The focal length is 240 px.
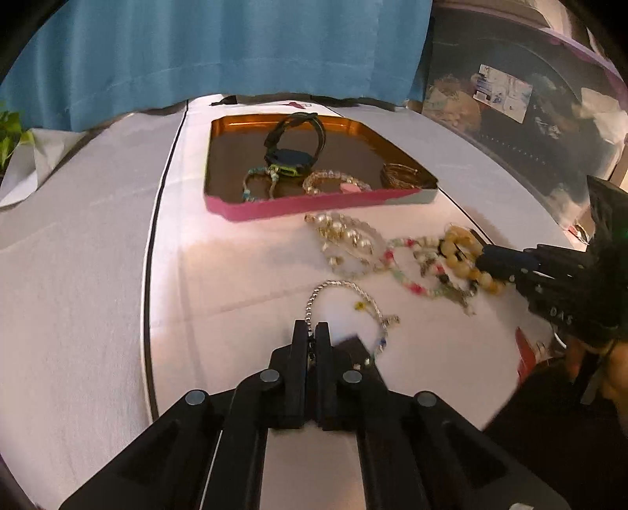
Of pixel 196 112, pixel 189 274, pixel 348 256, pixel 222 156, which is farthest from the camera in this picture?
pixel 196 112

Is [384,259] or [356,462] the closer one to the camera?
[356,462]

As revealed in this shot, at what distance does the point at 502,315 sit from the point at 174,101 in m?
0.652

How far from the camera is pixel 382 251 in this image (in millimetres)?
179

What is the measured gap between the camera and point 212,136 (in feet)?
0.956

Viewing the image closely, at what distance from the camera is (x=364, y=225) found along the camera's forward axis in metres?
0.195

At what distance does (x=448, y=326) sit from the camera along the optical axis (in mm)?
142

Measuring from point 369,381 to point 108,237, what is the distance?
22.7 centimetres

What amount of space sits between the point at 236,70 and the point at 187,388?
570 millimetres

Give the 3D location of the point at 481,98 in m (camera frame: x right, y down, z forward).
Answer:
(0.432, -0.427, 0.386)

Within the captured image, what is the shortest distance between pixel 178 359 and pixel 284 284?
0.259ft

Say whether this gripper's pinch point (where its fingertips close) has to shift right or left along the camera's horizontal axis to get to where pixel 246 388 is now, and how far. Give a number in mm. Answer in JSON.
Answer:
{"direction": "left", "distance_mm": 22}

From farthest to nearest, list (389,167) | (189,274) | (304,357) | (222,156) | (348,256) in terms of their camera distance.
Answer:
(389,167)
(222,156)
(348,256)
(189,274)
(304,357)

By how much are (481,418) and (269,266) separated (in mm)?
174

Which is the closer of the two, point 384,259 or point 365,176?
point 384,259

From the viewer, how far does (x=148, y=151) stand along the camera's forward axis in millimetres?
269

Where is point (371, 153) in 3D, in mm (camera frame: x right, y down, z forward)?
(86, -162, 313)

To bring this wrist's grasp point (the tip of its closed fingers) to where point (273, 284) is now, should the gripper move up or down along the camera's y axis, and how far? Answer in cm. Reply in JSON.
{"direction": "up", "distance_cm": 2.3}

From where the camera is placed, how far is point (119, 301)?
124 mm

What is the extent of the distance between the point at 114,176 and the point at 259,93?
35.6 centimetres

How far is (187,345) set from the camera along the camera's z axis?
0.116 m

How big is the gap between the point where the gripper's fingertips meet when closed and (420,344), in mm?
68

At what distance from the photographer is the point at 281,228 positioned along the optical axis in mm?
182

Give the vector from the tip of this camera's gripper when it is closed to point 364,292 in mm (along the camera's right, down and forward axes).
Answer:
(34, -18, 23)

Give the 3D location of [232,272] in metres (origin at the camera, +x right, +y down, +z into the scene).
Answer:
(-0.052, 0.004, 0.152)

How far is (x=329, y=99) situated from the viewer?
20.79 inches

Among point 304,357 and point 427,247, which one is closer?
point 304,357
